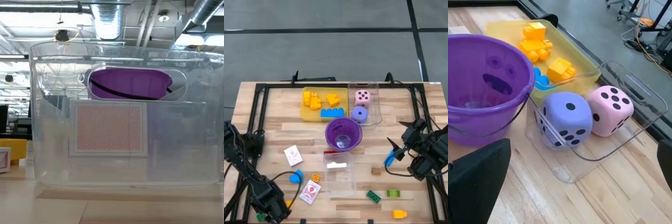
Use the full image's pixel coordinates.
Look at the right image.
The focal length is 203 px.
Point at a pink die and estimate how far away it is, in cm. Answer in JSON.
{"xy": [611, 110], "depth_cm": 38.7}
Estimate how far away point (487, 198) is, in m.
0.084
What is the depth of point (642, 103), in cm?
44.9
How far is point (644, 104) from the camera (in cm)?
44.4
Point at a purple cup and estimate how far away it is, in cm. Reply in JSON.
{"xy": [467, 88], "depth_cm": 37.0}
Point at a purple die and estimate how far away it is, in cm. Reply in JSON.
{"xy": [565, 120], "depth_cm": 33.3}
